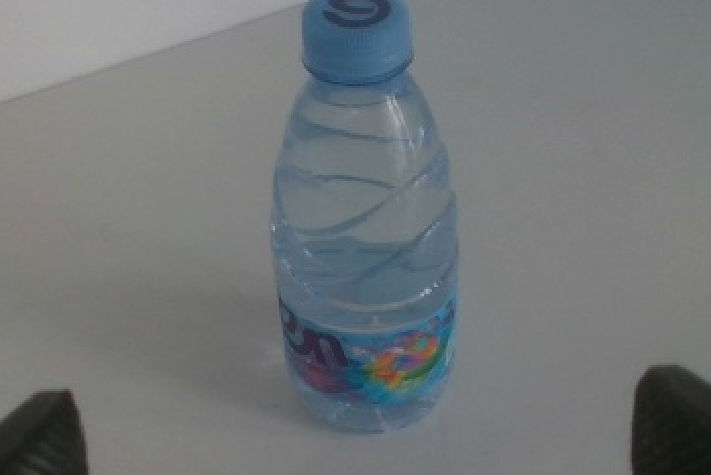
After a 300 millimetres push forward along its pointing axis, is the end effector still shy of the blue cap seen at (355, 17)? Return JSON.
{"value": false}
How far in the gripper's pointing direction does the bottle seen at (363, 210) lie beyond the fingertips, in millimeters? Return JSON.
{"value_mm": 165}
Tell me if the tool tip is pointed at the bottle seen at (363, 210) with no more than 17 millimetres of miss. Return JSON.
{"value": false}
